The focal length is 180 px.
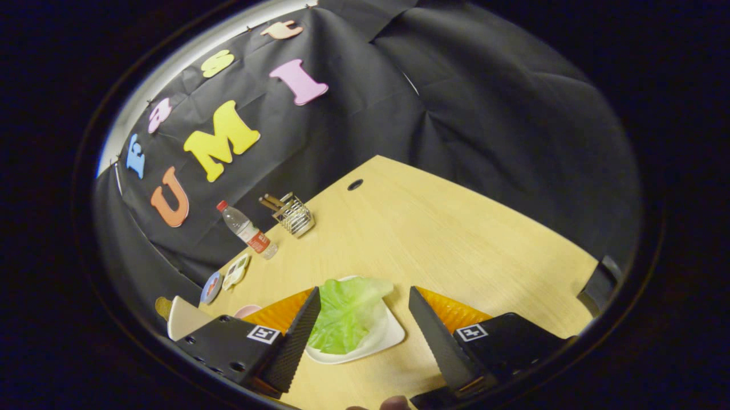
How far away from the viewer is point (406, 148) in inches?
32.98

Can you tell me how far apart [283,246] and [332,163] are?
48.6cm

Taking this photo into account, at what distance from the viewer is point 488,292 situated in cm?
13.7

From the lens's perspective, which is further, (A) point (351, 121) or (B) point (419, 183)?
(A) point (351, 121)

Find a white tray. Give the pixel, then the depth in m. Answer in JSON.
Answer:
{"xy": [388, 336], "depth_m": 0.143}

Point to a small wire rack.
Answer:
(293, 215)

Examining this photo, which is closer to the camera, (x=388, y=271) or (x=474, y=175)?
(x=388, y=271)

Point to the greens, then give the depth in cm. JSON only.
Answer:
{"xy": [344, 311], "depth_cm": 17.1}

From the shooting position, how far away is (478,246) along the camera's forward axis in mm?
189

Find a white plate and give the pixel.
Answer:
[183,318]

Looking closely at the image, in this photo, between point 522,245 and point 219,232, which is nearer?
point 522,245

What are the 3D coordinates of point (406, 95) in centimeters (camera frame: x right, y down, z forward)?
(16.7, -60.0, 69.1)

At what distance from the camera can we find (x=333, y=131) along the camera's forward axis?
74.2 centimetres

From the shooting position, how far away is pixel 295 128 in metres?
0.683

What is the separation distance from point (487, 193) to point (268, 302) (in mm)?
921

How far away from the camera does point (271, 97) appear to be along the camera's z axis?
0.580m

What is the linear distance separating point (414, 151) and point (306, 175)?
52.9 cm

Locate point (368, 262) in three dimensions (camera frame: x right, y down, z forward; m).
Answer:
(-0.004, 0.097, 0.270)

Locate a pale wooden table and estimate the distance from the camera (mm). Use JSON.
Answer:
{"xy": [456, 239], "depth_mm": 218}

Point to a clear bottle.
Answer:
(247, 229)

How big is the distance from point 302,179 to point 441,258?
2.400 feet

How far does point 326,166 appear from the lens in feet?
2.618

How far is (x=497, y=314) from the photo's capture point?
110 mm
